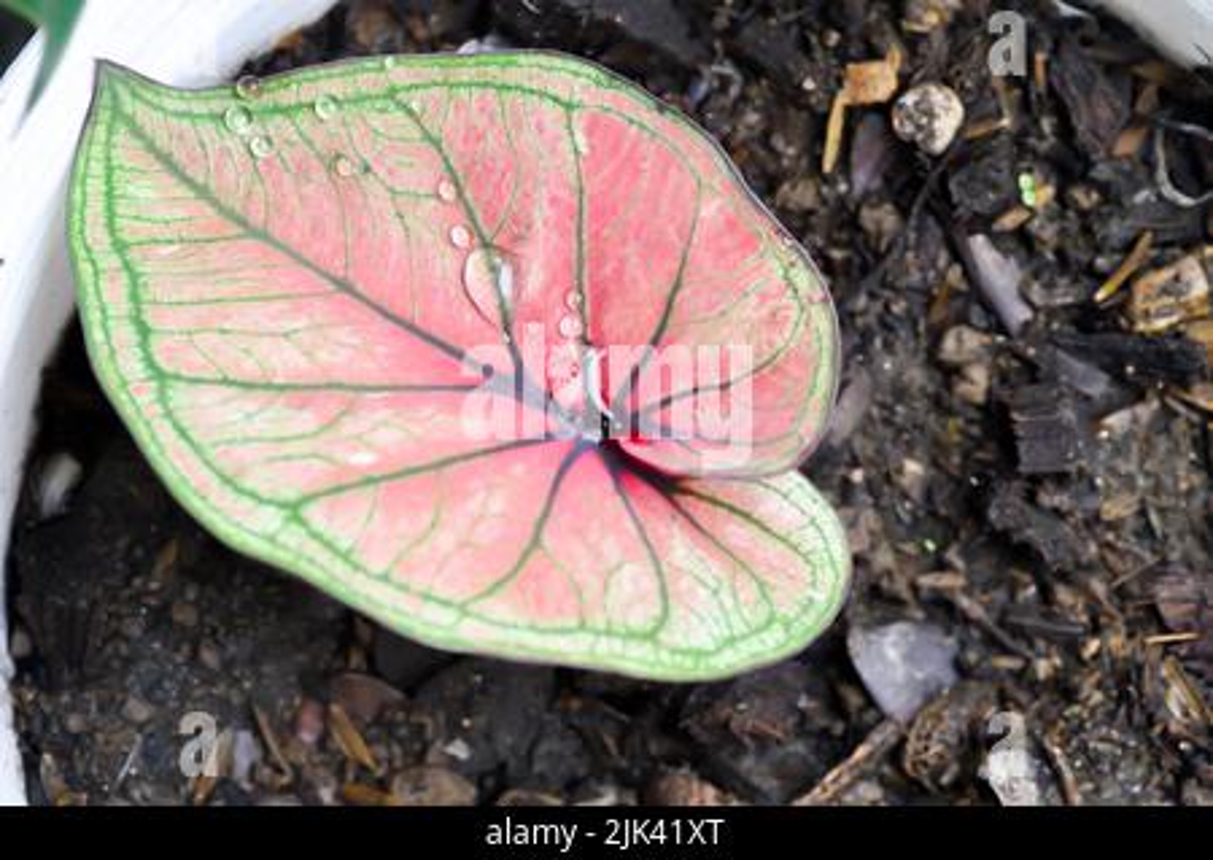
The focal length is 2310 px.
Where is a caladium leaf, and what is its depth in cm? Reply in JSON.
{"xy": [470, 351], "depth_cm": 34.5}
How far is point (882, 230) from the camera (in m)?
0.404
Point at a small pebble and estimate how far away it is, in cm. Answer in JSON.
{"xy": [904, 664], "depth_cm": 39.3}
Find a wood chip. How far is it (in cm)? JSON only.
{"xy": [1128, 268], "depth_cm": 40.6}
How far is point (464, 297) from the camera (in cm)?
34.6
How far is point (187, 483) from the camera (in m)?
0.318
